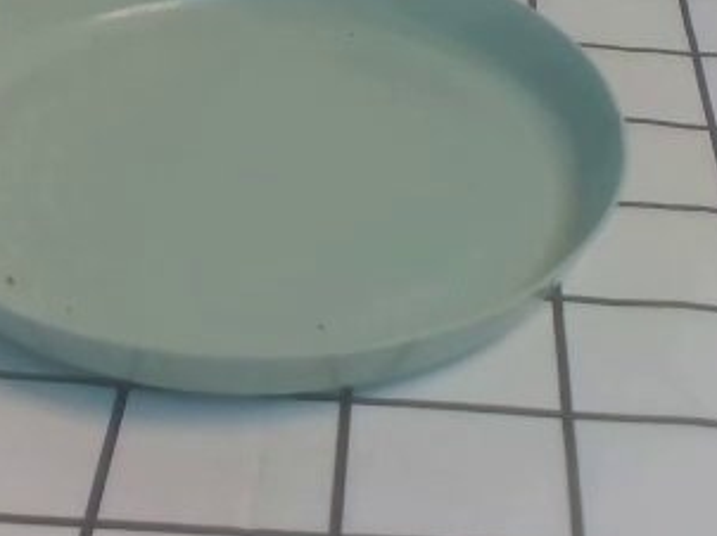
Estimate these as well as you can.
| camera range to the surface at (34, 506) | 29.0 cm. |
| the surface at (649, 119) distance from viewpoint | 40.9 cm. |
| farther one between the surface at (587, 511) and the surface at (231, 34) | The surface at (231, 34). |
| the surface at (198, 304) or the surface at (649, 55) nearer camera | The surface at (198, 304). |
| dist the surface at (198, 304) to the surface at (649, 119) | 14.9 cm. |
